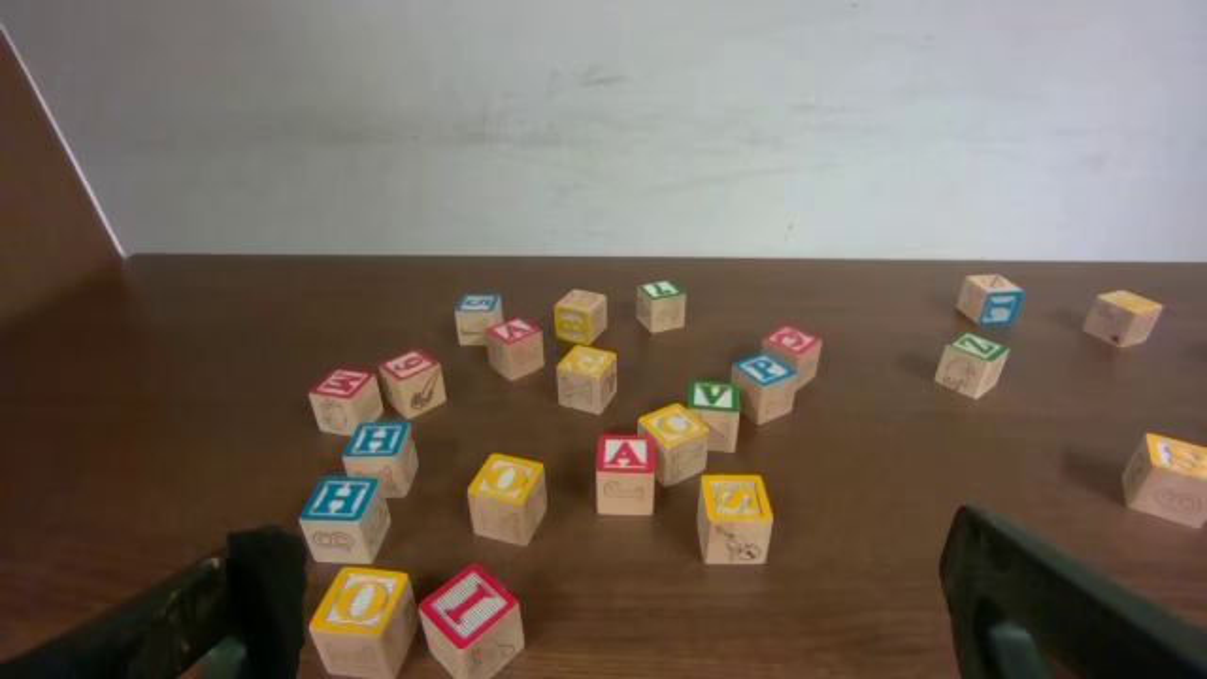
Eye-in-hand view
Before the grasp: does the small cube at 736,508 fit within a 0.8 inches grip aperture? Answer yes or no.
No.
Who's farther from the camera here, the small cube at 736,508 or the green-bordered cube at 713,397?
The green-bordered cube.
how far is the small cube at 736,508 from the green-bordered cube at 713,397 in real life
~3.5 inches.
